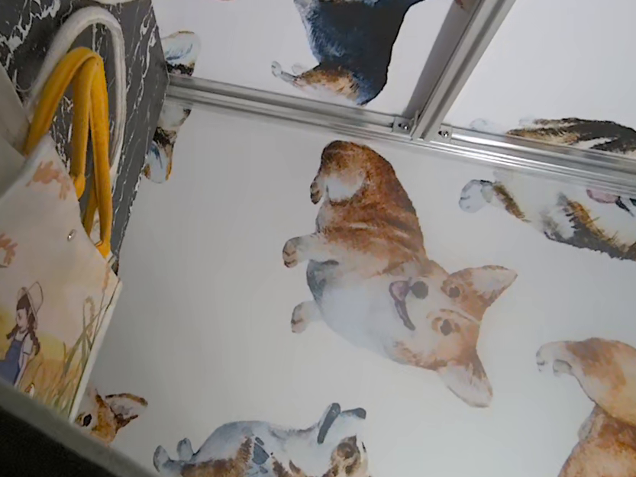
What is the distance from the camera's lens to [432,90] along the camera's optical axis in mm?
796

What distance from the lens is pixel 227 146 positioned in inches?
33.62

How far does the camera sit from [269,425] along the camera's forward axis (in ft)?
2.386

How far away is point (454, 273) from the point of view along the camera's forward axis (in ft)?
2.767

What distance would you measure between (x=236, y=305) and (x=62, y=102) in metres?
0.396

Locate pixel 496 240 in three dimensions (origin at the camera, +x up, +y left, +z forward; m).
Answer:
(-0.006, -0.263, 0.869)

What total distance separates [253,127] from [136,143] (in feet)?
0.732

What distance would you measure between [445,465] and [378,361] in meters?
0.160

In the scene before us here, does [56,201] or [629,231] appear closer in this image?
[56,201]

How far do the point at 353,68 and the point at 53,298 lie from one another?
544 mm

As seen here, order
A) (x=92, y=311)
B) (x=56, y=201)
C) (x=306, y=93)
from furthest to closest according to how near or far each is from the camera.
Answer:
(x=306, y=93) > (x=92, y=311) > (x=56, y=201)

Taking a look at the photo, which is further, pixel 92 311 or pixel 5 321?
pixel 92 311

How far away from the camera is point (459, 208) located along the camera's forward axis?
2.879 feet

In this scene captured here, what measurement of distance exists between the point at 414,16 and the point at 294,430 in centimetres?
54.0

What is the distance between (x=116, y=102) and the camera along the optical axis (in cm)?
58.7

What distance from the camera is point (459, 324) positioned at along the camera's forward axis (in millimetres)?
819

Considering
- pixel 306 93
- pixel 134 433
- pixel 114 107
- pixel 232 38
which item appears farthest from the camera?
pixel 306 93

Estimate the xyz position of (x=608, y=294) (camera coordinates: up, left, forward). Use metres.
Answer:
(-0.084, -0.417, 0.866)

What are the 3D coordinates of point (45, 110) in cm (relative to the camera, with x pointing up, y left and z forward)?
(9.7, 21.9, 38.5)

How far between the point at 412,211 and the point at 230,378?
0.379 metres

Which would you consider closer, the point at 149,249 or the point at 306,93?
the point at 149,249

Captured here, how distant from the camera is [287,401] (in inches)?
29.22

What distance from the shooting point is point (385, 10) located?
700mm
